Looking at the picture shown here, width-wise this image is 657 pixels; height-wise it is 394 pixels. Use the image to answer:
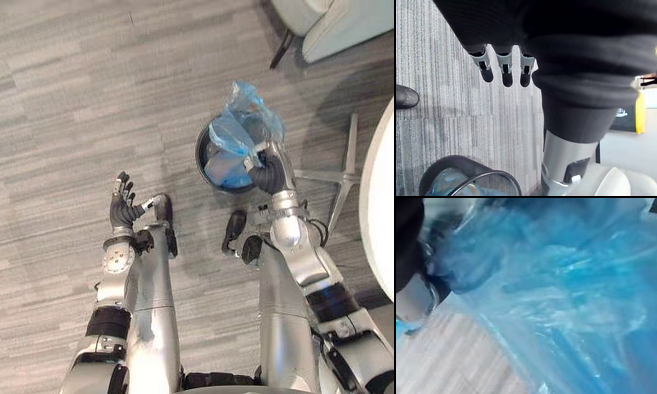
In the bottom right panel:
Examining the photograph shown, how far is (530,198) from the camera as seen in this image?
110 millimetres

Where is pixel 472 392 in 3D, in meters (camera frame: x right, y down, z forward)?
(-0.181, 0.333, 0.850)

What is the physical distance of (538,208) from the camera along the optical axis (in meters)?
0.112

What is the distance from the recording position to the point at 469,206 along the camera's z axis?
101mm

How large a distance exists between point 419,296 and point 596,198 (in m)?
0.091

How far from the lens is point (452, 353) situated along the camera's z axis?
101.0 centimetres

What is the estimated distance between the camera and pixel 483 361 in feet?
2.929

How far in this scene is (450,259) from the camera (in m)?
0.101

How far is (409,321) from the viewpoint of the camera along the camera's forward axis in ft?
0.289

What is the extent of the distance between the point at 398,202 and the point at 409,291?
3.5cm

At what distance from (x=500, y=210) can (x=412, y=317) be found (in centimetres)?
5.7

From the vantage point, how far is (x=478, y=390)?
2.777 ft

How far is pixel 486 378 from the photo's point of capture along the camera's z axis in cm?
85.0

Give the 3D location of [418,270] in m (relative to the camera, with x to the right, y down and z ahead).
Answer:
(-0.034, -0.008, 0.076)

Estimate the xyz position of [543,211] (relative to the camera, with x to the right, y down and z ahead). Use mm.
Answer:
(7, -36, 113)
